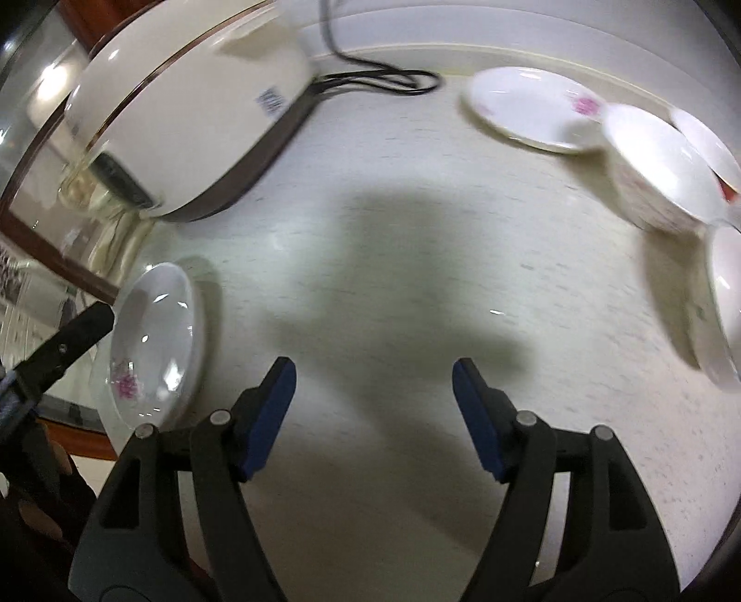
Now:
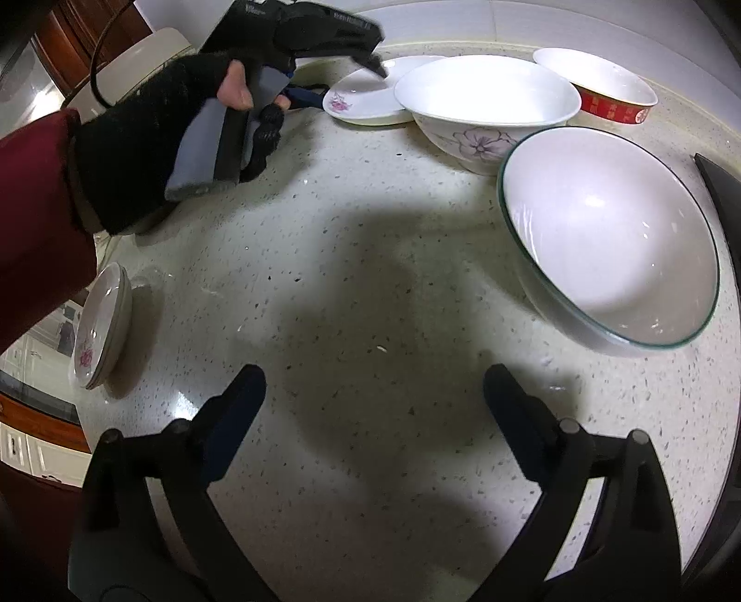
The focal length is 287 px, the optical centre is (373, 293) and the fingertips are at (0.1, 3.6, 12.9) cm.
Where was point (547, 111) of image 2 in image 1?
[697, 200]
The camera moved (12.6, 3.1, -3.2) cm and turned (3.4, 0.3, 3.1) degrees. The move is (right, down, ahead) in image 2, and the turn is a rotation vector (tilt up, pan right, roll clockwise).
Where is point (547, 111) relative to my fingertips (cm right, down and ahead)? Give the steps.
Same point in image 1: (697, 200)
Lens distortion: too large to triangulate
Depth by eye ≈ 11.4 cm
Right of the camera ≈ 9.8 cm
Down from the camera ≈ -10.2 cm
Offset = (right, down, depth) - fingertips = (9.8, -10.2, 11.4) - (0.1, 3.6, 12.9) = (9.7, -13.8, -1.5) cm
Would the fingertips close on that exact spot? no
